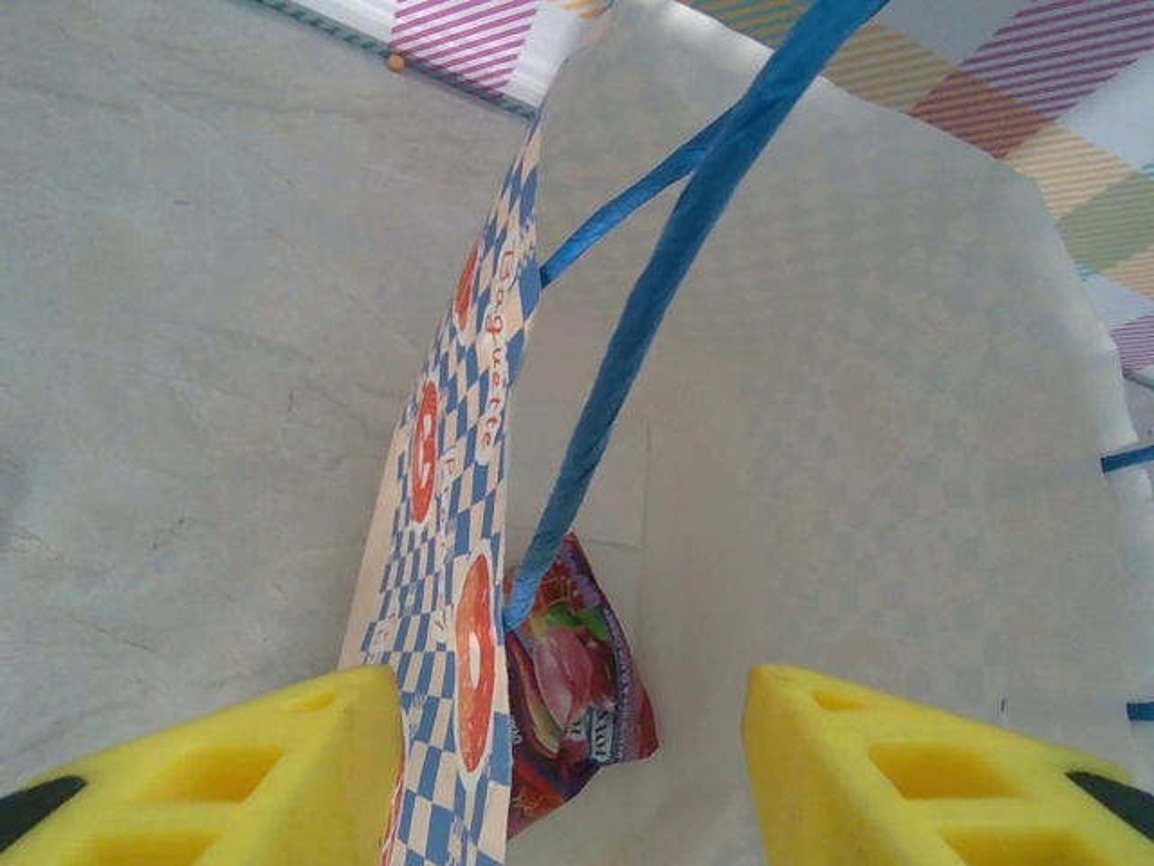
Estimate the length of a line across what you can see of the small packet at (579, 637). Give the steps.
Real span ~ 13.0 cm
Edge pixels: (578, 540), (583, 787)
Span in pixels = sqrt((583 - 578)**2 + (787 - 540)**2) = 247 px
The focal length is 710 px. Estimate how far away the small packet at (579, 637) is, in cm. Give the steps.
Distance = focal length * real span / span in pixels = 710 * 13.0 / 247 = 37.4 cm
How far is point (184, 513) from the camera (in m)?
0.358
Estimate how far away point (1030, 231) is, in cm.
23.1
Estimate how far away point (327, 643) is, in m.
0.365
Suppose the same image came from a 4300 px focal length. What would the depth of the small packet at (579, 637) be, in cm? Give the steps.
Distance = focal length * real span / span in pixels = 4300 * 13.0 / 247 = 226.3 cm
